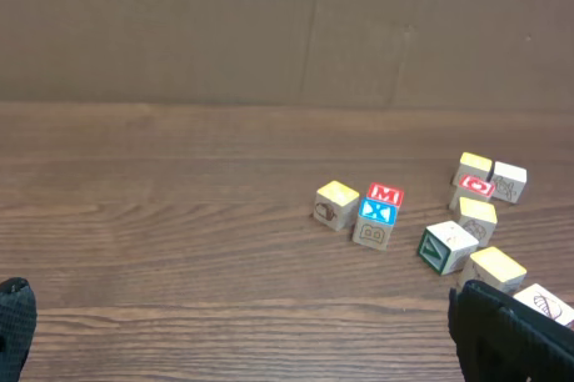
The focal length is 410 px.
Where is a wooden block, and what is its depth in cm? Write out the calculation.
Location: (445, 249)
Edges: (425, 231), (465, 261)
Apparent span = √((465 − 425)² + (261 − 231)²) = 50 px
Real span ≈ 3.9 cm
Distance = focal length × real span ÷ apparent span = 410 × 3.9 ÷ 50 = 32.0 cm
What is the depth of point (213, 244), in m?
0.35
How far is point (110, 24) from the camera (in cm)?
54.5
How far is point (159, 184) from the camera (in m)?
0.42
